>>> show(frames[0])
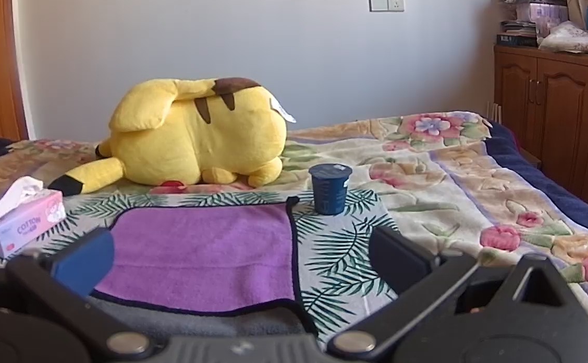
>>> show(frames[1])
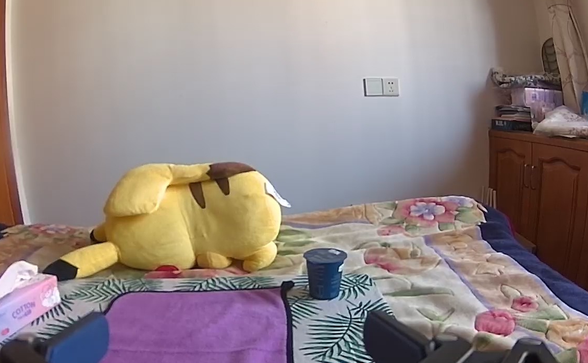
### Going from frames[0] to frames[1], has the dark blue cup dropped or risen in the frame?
Dropped

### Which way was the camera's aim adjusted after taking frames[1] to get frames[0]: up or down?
Down

